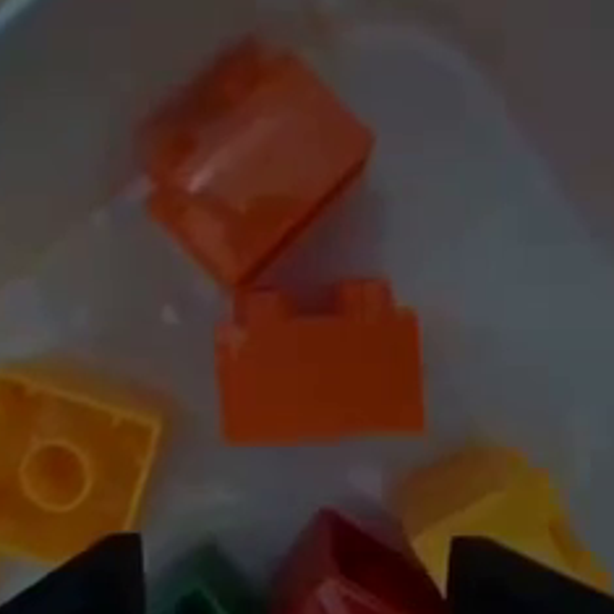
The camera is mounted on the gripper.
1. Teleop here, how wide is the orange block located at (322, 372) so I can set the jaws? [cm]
2.0 centimeters
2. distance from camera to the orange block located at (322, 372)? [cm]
13.7 centimeters
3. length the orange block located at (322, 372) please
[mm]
33 millimeters
